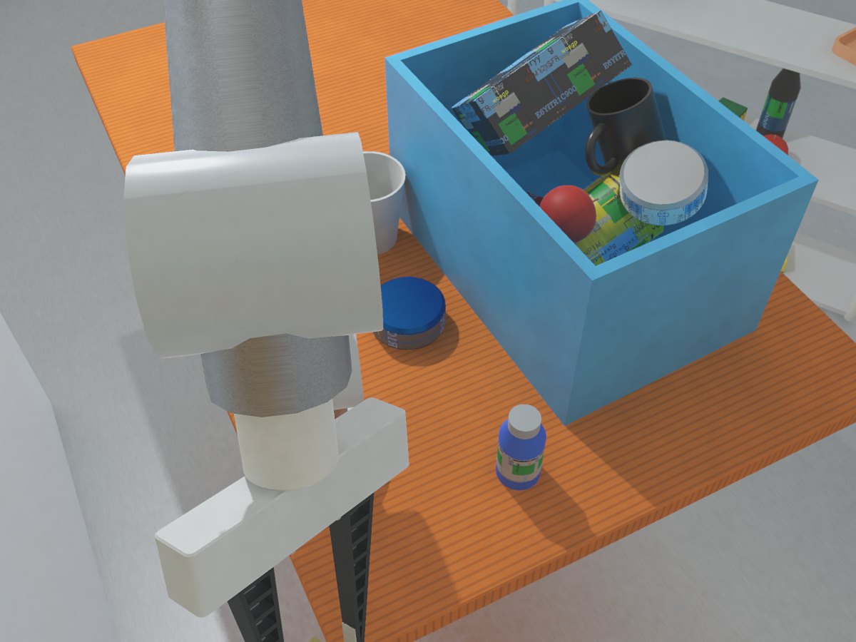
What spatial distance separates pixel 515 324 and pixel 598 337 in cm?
12.5

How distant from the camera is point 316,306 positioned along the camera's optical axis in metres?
0.386

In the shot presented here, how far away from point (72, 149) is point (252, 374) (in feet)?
7.536

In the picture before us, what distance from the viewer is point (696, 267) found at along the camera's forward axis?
0.845 m

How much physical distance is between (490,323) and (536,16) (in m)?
0.357

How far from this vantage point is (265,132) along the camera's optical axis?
15.83 inches

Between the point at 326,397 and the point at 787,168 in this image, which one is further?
the point at 787,168

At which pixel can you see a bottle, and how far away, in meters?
(521, 448), 0.835 meters

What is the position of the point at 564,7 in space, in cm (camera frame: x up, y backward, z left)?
(36.3, -104.8, -15.8)

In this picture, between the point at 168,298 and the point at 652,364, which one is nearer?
the point at 168,298

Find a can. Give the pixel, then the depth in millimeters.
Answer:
(663, 182), 886 millimeters

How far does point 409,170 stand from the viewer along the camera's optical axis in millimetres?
1045

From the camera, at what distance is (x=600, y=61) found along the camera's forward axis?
95.2 cm

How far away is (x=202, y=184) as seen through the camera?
1.236 feet

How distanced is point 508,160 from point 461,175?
275 mm

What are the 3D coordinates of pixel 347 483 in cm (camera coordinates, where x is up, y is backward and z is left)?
(-8.7, -48.6, 4.3)

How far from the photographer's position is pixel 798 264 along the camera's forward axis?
7.046 ft

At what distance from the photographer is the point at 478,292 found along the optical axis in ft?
3.289
